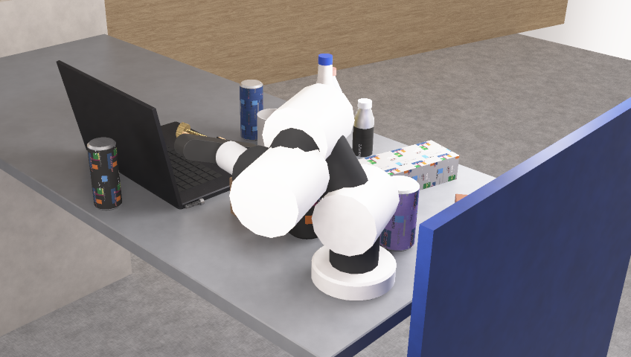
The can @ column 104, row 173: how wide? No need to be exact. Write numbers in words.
five centimetres

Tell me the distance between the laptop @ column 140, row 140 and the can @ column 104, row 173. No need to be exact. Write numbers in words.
nine centimetres

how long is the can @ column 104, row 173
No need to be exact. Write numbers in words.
fourteen centimetres

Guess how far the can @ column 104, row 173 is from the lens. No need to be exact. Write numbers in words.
one hundred forty-six centimetres

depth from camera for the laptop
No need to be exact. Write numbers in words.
one hundred forty-eight centimetres

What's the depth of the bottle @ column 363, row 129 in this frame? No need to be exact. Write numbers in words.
one hundred sixty-eight centimetres

